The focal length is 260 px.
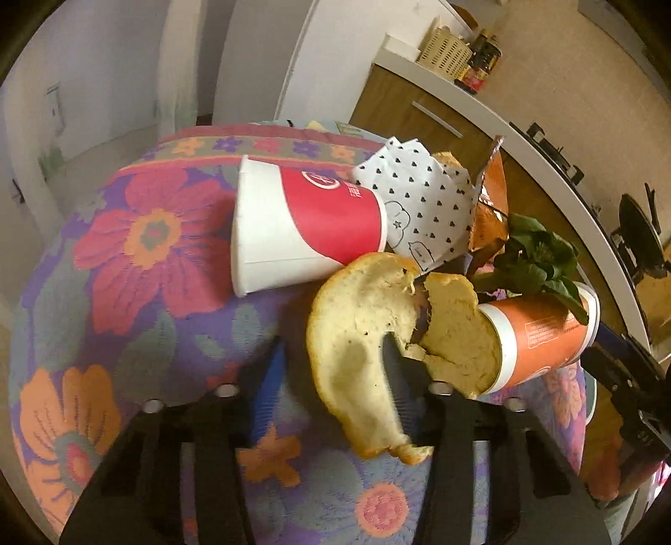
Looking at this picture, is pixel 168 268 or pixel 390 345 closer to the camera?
pixel 390 345

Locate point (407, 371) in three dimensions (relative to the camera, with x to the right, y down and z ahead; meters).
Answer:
(0.027, 0.035, 0.089)

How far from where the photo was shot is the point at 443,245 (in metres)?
0.14

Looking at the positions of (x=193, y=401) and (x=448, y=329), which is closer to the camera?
(x=193, y=401)

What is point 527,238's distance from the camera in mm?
111

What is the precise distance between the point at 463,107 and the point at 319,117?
342mm

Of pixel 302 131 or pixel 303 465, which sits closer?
pixel 303 465

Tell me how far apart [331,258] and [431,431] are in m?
0.09

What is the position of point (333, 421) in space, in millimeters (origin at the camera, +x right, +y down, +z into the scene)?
(-1, 73, 116)

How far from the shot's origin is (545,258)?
4.08 inches

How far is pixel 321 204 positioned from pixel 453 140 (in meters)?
0.52

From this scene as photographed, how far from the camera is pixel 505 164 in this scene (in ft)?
1.37

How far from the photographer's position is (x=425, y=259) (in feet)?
0.49

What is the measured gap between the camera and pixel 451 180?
0.455 feet

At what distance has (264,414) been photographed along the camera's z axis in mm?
79

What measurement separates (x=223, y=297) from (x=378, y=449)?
110 mm

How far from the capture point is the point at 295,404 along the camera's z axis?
0.375 feet

